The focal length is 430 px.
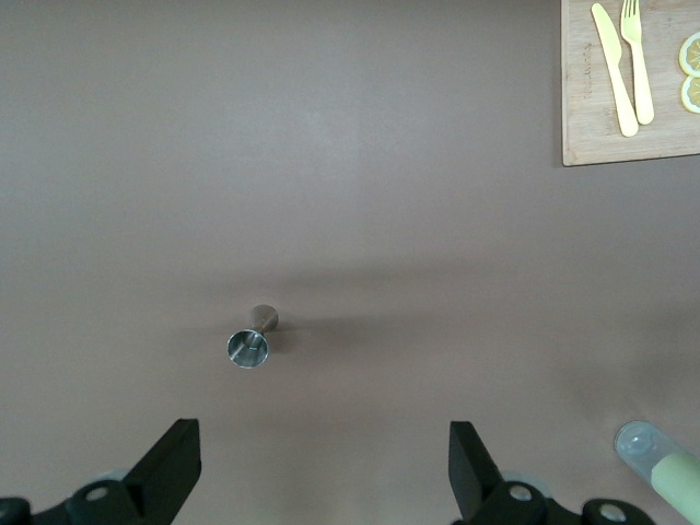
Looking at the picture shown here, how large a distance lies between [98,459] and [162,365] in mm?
186

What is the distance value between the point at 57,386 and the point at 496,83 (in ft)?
2.456

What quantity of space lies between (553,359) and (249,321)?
0.460 meters

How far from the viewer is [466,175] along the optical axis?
581 mm

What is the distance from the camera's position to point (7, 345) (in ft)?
1.949

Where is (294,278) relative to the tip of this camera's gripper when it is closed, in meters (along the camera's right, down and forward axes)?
(-0.073, -0.047, 0.433)

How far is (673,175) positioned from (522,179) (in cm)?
21.9

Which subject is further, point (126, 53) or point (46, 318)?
point (46, 318)

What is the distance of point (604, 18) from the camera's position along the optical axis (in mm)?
533

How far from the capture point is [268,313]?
59.4 centimetres

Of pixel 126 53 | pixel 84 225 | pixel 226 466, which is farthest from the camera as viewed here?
pixel 226 466

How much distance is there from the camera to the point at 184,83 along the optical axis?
1.767 ft

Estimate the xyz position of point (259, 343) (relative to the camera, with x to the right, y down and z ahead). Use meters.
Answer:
(-0.114, 0.093, 0.513)

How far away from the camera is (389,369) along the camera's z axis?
63.3 cm

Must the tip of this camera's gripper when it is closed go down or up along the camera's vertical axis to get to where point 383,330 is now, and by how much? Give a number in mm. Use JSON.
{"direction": "down", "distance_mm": 31}

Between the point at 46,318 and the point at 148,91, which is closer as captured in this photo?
the point at 148,91

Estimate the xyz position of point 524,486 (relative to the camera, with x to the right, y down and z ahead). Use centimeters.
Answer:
(4.4, 5.7, 10.8)

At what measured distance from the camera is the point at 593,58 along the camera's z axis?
546 millimetres

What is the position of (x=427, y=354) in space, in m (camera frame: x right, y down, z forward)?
(0.109, 0.131, 0.631)

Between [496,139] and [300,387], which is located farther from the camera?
[300,387]

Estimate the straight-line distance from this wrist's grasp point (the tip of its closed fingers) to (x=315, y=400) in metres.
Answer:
0.495

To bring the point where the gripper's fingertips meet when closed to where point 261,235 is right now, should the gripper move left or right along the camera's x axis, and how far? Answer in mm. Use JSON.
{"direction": "left", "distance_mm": 116}

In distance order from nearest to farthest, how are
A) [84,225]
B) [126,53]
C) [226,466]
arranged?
1. [126,53]
2. [84,225]
3. [226,466]

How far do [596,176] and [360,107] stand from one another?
344mm

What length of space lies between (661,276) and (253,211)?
0.603 metres

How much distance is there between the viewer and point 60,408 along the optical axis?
0.617m

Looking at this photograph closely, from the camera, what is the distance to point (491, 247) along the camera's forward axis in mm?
603
